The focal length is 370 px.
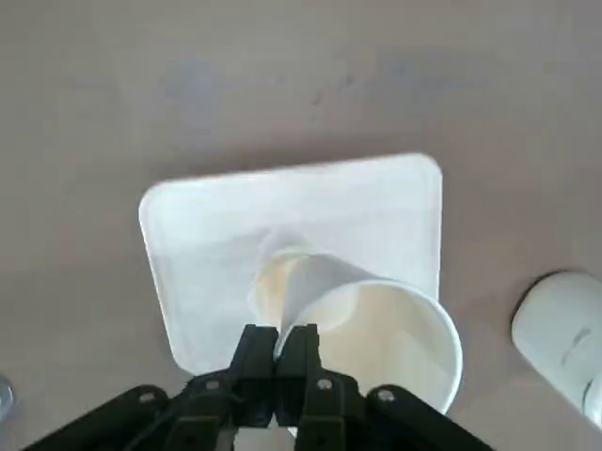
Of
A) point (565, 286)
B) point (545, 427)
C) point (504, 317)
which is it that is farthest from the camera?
point (545, 427)

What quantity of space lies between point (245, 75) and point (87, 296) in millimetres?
270

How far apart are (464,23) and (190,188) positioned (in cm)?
30.4

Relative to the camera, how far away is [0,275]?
35.0cm

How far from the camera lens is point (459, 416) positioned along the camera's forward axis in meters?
0.497

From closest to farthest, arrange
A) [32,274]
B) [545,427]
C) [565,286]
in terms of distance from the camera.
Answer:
1. [32,274]
2. [565,286]
3. [545,427]

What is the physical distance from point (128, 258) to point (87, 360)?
0.423 ft

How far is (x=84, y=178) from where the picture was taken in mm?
334

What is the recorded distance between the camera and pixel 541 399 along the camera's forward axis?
0.510 meters

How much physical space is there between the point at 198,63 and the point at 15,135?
0.172 metres

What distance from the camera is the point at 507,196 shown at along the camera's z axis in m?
0.404

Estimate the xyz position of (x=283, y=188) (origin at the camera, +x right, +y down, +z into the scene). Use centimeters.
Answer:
(-2.0, -4.1, 36.1)

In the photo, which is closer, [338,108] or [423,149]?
[338,108]

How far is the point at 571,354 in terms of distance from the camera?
368 millimetres

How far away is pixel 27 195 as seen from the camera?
33.2 centimetres

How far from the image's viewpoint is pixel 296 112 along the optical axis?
34.5 centimetres

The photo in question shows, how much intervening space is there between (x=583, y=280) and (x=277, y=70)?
414 mm

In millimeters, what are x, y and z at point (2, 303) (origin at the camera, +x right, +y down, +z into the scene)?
(-299, 73, 358)

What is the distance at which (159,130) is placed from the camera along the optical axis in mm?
332

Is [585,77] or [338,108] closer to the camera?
[338,108]

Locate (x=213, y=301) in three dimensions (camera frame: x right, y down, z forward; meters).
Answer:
(-0.095, 0.076, 0.386)

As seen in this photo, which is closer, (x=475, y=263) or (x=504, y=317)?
(x=475, y=263)

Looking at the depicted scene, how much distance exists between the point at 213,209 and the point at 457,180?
257 millimetres
